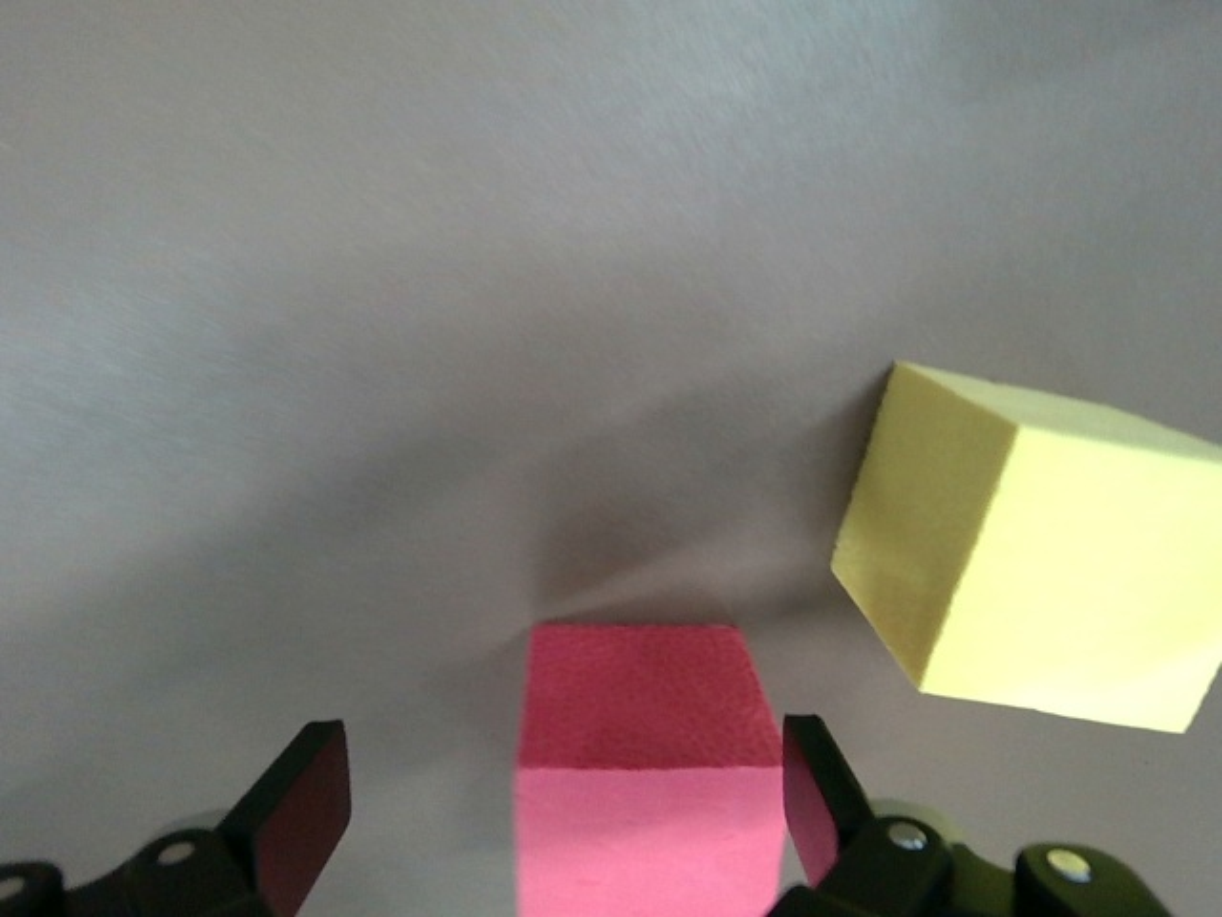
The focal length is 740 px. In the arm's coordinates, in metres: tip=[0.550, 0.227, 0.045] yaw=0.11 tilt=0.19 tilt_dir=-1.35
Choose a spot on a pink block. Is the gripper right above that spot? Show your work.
Pink block: pixel (646, 788)
Where the gripper would land: (569, 666)
Error right in the picture ≈ 0.017 m
Error up in the picture ≈ -0.011 m
Picture right, in the arm's axes = (cos(yaw), sin(yaw)) = (cos(0.11), sin(0.11)) = (0.994, 0.110)
Picture up, in the arm's axes = (-sin(yaw), cos(yaw)) = (-0.110, 0.994)
Move = error right × picture right + error up × picture up = 0.017 × (0.994, 0.110) + (-0.011) × (-0.110, 0.994) = (0.018, -0.009) m
Goal = tip + move = (0.550, 0.227) + (0.018, -0.009) = (0.568, 0.218) m
Distance to move = √(0.018² + (-0.009)²) = 0.02012 m
Lined up (within 0.02 m)? 0.02012 ≥ 0.02, so no
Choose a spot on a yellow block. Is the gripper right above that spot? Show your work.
Yellow block: pixel (1028, 545)
Where the gripper would land: (569, 666)
Error right in the picture ≈ 0.093 m
Error up in the picture ≈ 0.045 m
Picture right, in the arm's axes = (cos(yaw), sin(yaw)) = (cos(0.11), sin(0.11)) = (0.994, 0.110)
Picture up, in the arm's axes = (-sin(yaw), cos(yaw)) = (-0.110, 0.994)
Move = error right × picture right + error up × picture up = 0.093 × (0.994, 0.110) + 0.045 × (-0.110, 0.994) = (0.087, 0.055) m
Goal = tip + move = (0.550, 0.227) + (0.087, 0.055) = (0.637, 0.282) m
Distance to move = √(0.087² + 0.055²) = 0.103 m
Lined up (within 0.02 m)? 0.103 ≥ 0.02, so no
